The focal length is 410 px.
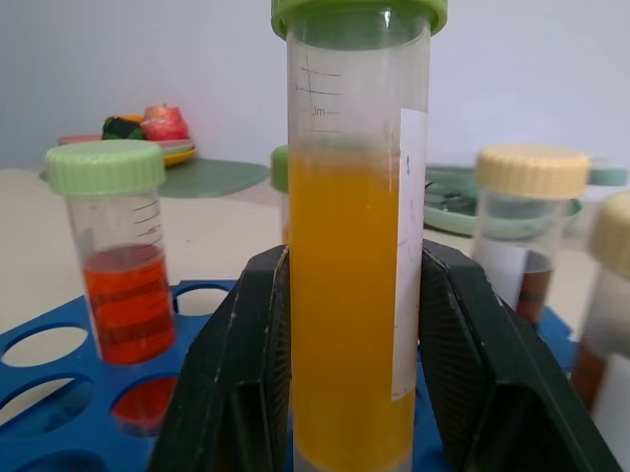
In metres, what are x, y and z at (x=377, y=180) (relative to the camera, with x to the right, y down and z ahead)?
(0.011, -0.010, 0.075)

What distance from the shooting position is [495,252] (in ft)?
0.484

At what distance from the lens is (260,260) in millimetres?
87

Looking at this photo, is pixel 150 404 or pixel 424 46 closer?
pixel 424 46

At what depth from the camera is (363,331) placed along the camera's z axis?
0.263 feet

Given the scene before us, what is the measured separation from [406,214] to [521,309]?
9.9cm

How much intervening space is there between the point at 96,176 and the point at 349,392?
9.5cm

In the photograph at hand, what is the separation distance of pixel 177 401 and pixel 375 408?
45 mm

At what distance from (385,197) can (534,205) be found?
8.2 centimetres

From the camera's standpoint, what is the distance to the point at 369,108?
0.073 meters

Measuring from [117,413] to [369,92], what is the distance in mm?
127

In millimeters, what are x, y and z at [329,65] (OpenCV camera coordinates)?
(2, -30, 72)

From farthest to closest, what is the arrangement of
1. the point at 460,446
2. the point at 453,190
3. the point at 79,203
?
1. the point at 453,190
2. the point at 79,203
3. the point at 460,446

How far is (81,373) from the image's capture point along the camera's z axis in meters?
0.143

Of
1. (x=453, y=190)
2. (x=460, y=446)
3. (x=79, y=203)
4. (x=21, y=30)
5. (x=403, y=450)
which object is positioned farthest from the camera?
(x=21, y=30)

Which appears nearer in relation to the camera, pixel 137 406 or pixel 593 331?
pixel 593 331

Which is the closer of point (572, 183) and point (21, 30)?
point (572, 183)

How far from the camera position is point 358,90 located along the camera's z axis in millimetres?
72

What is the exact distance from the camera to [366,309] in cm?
7.9

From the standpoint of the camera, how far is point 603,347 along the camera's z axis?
0.095 m

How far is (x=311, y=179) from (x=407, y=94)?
0.023m

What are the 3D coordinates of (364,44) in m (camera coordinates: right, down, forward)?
(0.008, -0.033, 0.070)

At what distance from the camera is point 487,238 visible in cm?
14.9
